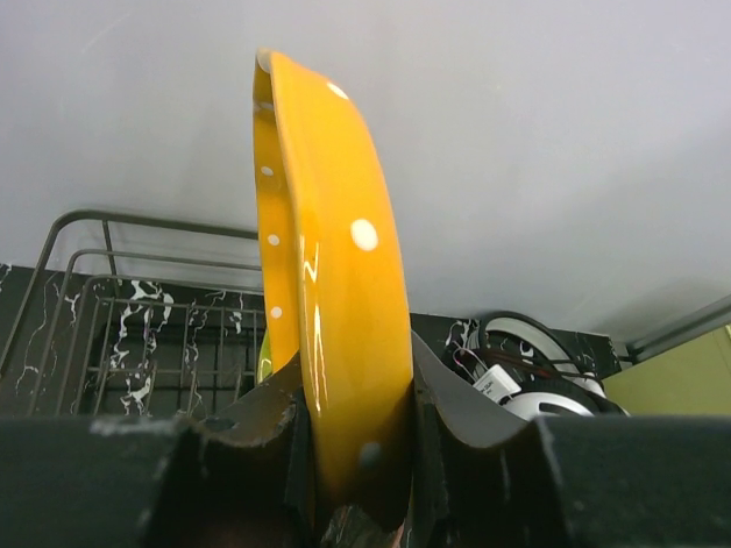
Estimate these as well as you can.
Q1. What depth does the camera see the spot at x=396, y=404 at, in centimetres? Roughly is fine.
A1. ~10 centimetres

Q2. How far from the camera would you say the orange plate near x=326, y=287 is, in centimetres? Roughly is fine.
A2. ~9 centimetres

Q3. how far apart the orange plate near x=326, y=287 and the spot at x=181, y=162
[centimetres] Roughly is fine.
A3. ~25 centimetres

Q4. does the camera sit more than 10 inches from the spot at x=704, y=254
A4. yes

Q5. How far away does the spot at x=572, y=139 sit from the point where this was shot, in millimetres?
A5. ~314 millimetres

